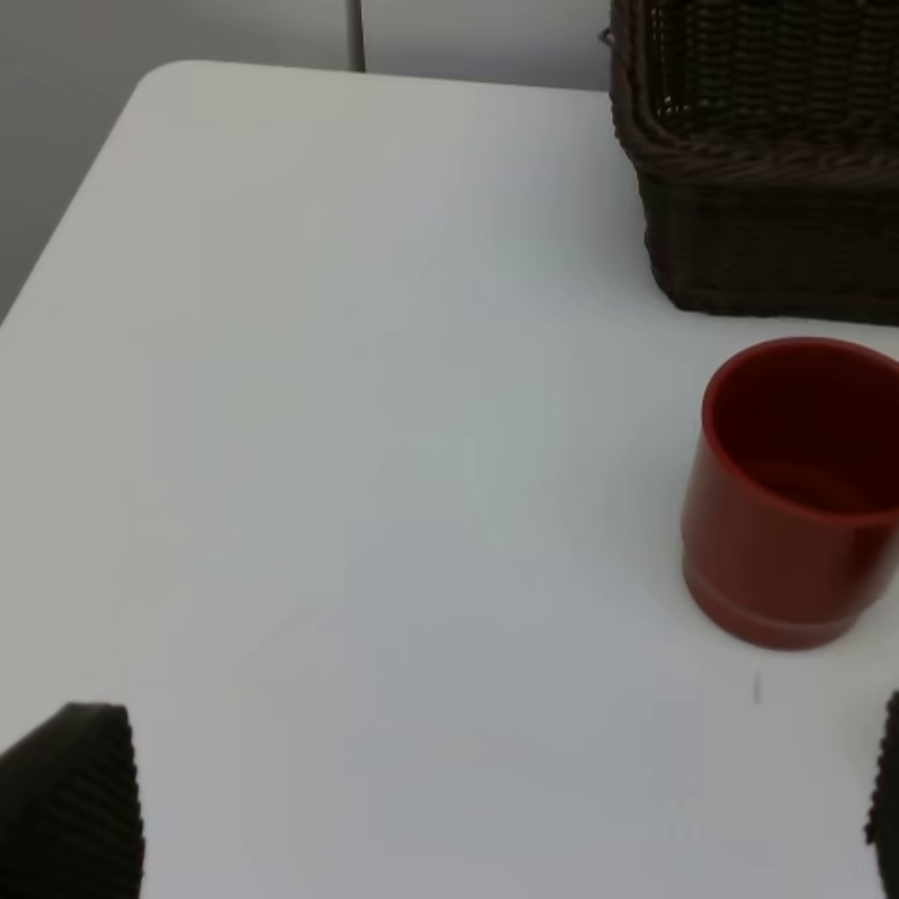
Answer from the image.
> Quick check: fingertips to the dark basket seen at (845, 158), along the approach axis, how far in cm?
The fingertips would draw even with the dark basket seen at (845, 158) after a forward move of 34.1 centimeters.
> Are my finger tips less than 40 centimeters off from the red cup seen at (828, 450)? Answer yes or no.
Yes.
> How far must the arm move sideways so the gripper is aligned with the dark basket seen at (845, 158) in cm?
Relative to the jaws, the side-to-side position of the dark basket seen at (845, 158) is 13.9 centimeters right.
